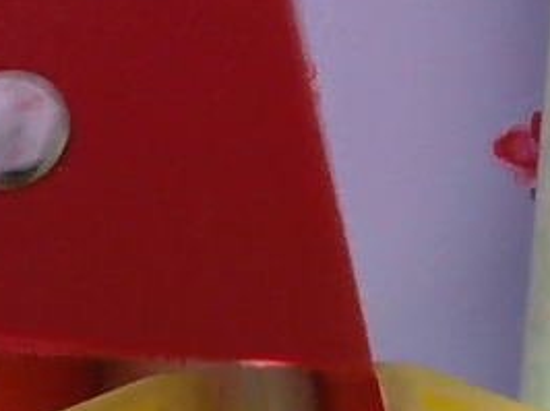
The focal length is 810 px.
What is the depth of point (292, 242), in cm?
6.9
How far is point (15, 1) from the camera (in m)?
0.074
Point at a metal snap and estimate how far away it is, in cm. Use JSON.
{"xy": [7, 131], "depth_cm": 6.8}
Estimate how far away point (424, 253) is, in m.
0.684
